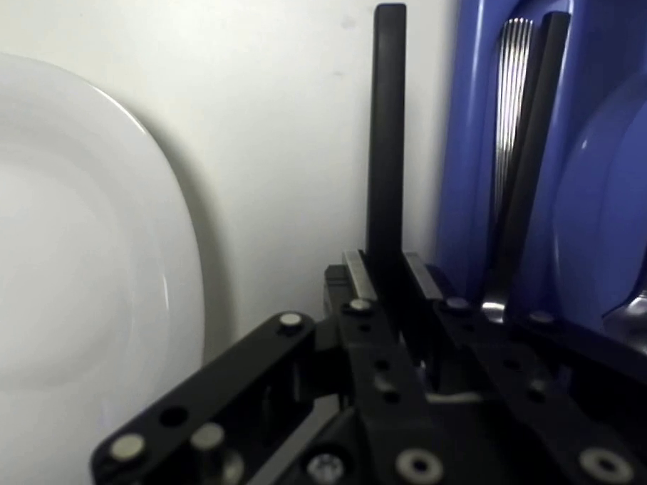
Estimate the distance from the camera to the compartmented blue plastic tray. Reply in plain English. From the lens, the compartmented blue plastic tray is about 184 millimetres away.
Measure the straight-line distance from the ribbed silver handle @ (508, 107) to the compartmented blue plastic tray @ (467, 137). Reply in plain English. The distance from the ribbed silver handle @ (508, 107) to the compartmented blue plastic tray is 48 millimetres.
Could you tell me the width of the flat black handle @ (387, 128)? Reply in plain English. From the image, the width of the flat black handle @ (387, 128) is estimated at 12 millimetres.
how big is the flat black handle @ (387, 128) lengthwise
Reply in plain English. At its longest, the flat black handle @ (387, 128) measures roughly 90 millimetres.
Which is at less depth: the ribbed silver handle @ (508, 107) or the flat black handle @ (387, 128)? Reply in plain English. Comparing the ribbed silver handle @ (508, 107) with the flat black handle @ (387, 128), the nearer to the camera is the flat black handle.
